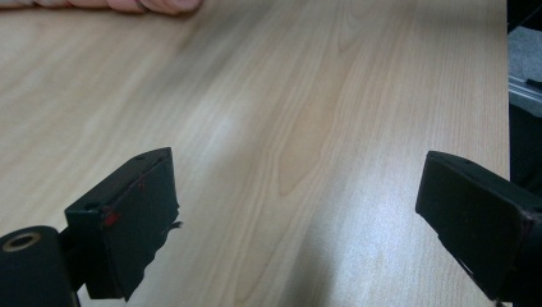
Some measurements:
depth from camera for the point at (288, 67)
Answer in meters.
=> 0.207
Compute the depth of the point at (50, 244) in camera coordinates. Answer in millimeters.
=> 48
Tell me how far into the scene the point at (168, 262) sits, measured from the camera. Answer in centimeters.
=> 13.8
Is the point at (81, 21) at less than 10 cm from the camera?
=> no
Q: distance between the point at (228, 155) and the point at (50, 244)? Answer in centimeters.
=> 12.3
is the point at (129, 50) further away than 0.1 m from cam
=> yes
